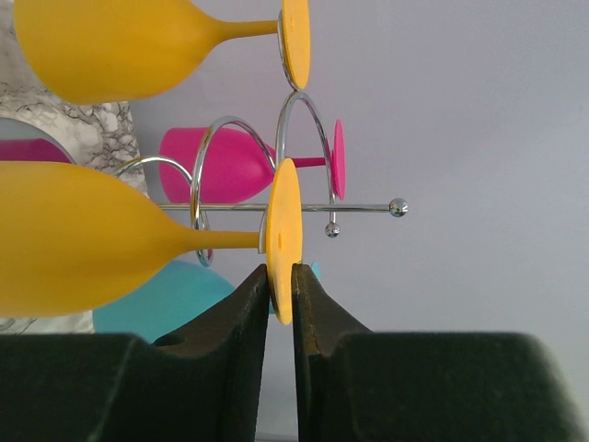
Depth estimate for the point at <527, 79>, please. It's roughly 0.421 m from the lens.
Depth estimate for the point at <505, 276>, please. It's roughly 0.517 m from the lens.
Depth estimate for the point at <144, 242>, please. It's roughly 0.163 m from the lens.
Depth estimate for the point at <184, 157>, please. It's roughly 0.316 m from the lens.
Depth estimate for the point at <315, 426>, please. It's roughly 0.061 m from the lens.
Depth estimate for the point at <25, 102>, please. It's roughly 0.301 m from the lens.
